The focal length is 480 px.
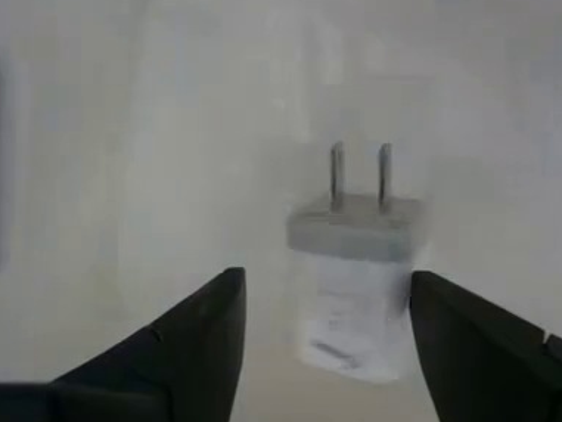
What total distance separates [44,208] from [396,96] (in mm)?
124

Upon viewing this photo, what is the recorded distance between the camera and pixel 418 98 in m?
0.134

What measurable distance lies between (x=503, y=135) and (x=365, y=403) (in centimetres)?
9.6

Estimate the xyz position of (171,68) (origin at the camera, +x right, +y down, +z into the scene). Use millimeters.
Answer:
(-33, -43, 145)

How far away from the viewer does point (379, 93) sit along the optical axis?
0.445ft

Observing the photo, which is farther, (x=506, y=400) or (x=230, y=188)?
(x=230, y=188)

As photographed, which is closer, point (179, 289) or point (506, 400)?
point (506, 400)

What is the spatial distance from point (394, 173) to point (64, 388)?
11.7cm

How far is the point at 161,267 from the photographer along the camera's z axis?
164mm

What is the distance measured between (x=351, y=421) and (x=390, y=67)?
0.115 meters

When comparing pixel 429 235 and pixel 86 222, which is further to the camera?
pixel 86 222

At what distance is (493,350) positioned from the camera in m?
0.073

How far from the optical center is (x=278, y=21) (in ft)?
0.452

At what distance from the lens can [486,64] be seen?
129 mm

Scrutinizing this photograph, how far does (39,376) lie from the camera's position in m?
0.183

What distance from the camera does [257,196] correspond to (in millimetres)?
151

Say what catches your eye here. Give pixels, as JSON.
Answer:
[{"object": "white plug charger", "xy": [356, 244]}]

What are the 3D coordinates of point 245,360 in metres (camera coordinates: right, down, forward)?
(-0.012, 0.052, 0.165)
